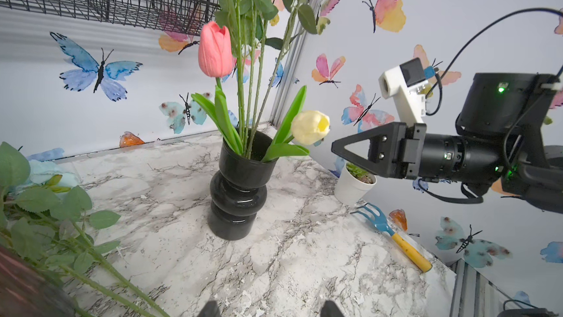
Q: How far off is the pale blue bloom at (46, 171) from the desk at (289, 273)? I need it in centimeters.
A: 43.2 centimeters
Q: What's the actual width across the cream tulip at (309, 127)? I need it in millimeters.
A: 40 millimeters
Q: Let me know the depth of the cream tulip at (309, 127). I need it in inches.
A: 8.6 inches
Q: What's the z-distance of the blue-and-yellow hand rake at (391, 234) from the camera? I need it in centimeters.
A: 56.4 centimeters
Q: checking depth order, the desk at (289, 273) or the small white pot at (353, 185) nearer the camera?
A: the desk
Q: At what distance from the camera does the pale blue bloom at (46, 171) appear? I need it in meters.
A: 0.344 meters
